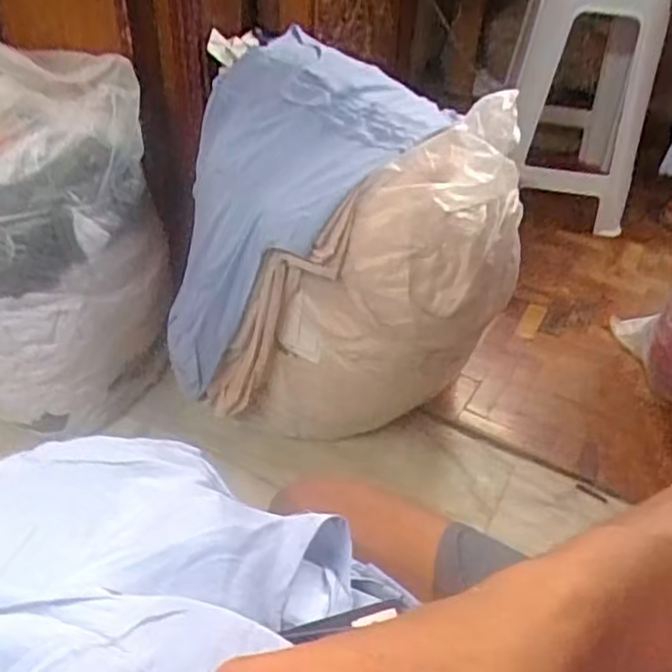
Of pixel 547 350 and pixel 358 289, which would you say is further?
pixel 547 350

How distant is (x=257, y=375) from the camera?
3.882 ft

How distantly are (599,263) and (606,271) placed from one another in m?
0.036

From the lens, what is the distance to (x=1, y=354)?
111.2 cm

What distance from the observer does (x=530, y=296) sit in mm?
1648

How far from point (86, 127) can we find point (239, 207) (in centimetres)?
25.5

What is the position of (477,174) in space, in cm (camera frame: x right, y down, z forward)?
(20.6, -23.5, 102.1)

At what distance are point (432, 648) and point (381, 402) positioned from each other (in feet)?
3.263

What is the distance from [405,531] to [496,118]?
74.4 centimetres

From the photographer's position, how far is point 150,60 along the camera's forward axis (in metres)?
1.083

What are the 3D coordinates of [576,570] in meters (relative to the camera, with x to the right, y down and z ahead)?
(0.079, 0.077, 0.231)

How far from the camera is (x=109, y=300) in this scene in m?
1.162

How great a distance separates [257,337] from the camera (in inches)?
44.83

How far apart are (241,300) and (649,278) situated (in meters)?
1.121

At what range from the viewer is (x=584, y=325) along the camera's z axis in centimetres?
159.9

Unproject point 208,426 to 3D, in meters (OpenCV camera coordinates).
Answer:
(-0.235, 0.168, 1.302)

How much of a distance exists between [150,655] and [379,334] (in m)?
0.796

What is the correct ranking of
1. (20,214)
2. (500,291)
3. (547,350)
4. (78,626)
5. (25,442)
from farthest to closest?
(547,350) > (25,442) > (500,291) > (20,214) > (78,626)

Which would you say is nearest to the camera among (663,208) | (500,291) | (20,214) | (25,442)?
(20,214)

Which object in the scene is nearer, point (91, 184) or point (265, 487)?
point (91, 184)

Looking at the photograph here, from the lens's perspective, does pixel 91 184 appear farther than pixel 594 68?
No

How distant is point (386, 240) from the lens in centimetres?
99.5

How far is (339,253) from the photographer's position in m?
0.984
